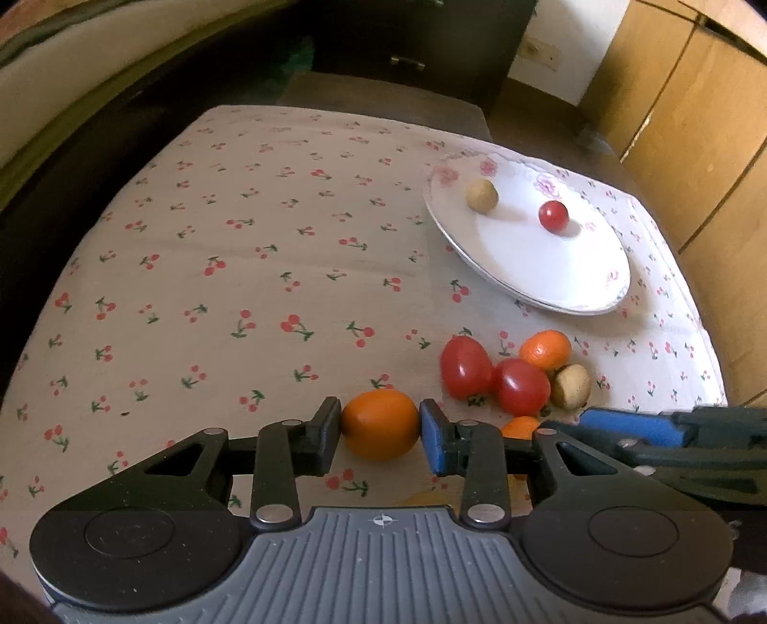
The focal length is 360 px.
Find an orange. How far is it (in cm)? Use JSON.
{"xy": [379, 423], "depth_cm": 13.8}
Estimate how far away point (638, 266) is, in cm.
31.4
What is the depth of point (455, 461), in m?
0.101
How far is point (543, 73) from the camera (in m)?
1.056
